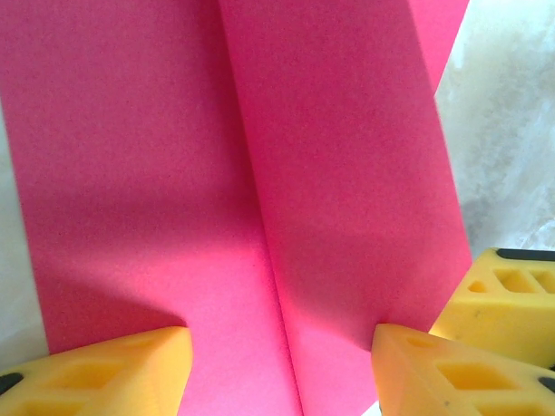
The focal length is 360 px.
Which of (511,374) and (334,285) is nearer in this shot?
(511,374)

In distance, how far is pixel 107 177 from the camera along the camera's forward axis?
0.064m

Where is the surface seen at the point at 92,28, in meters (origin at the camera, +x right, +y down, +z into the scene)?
(-0.028, -0.028, 0.054)

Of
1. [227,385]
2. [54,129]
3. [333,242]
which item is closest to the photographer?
[54,129]

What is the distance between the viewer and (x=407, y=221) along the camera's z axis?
8.2 centimetres

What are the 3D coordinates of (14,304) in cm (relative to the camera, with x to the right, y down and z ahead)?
(-4.8, 1.8, 6.4)

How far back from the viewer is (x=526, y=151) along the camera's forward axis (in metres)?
0.166

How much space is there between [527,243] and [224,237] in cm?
22.8

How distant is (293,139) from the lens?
7.4 cm

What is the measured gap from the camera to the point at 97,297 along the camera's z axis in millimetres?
72

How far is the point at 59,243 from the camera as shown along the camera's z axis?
0.064 meters

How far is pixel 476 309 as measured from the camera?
0.304 ft

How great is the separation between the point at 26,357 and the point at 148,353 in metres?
0.023

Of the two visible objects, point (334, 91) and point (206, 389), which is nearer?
point (334, 91)

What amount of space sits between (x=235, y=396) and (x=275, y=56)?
0.094 meters

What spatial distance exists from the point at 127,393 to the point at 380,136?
6.9 cm

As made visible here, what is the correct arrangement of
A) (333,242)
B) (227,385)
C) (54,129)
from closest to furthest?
(54,129) < (333,242) < (227,385)

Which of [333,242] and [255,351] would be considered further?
[255,351]

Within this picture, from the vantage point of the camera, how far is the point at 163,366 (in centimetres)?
7.7

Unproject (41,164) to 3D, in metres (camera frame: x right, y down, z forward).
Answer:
(-0.038, -0.007, 0.057)

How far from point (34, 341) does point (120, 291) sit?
0.058 ft

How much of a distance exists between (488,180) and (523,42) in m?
0.056

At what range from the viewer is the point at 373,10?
70 millimetres
